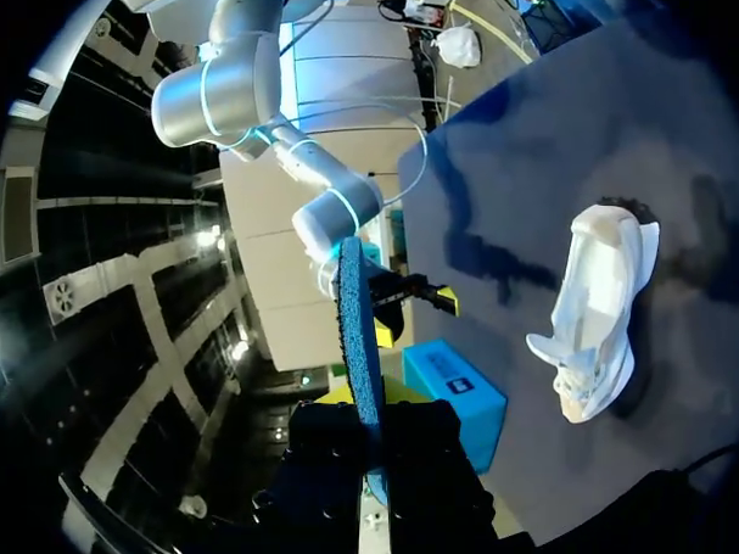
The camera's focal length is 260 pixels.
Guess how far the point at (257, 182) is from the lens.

About 1.883 meters

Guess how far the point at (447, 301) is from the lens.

About 0.296 meters

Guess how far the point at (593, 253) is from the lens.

About 0.204 meters

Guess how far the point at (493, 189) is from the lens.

About 0.443 meters

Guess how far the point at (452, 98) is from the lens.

About 1.605 meters

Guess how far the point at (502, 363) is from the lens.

About 0.488 meters

